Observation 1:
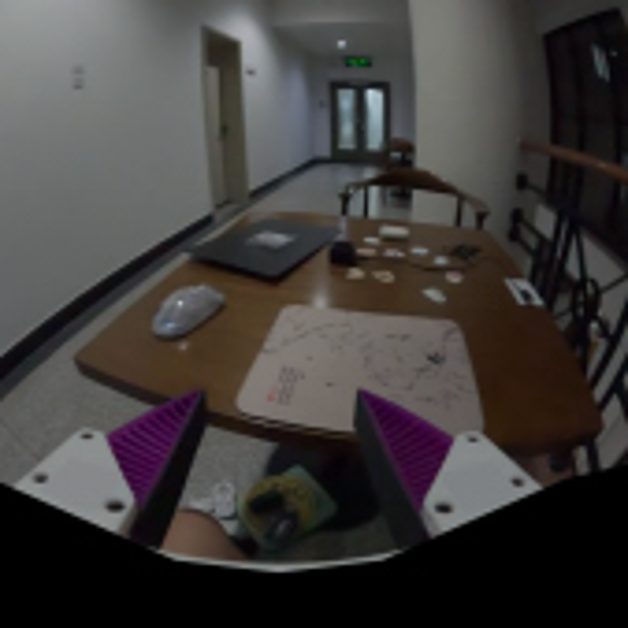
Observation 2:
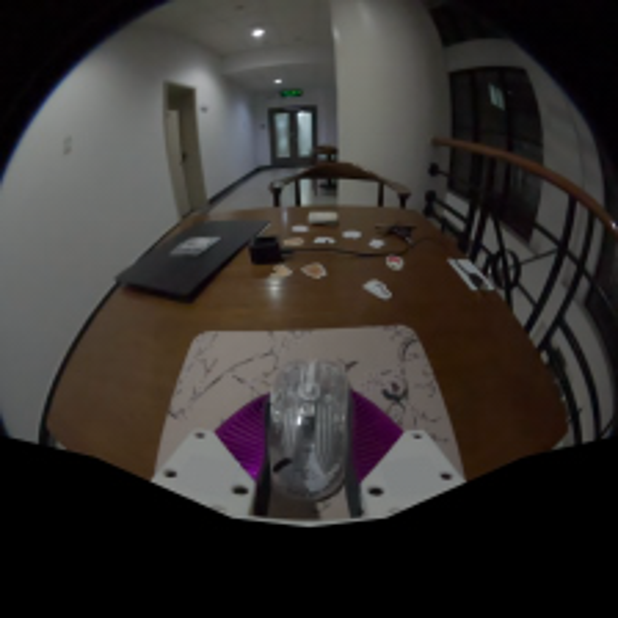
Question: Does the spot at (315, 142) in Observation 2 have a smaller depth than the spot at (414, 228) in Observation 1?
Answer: No

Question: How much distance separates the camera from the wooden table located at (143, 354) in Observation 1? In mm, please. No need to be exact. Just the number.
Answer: 382

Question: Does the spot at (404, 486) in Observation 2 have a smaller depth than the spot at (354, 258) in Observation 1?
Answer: Yes

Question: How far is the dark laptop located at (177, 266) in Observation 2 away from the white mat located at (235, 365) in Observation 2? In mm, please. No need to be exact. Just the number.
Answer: 259

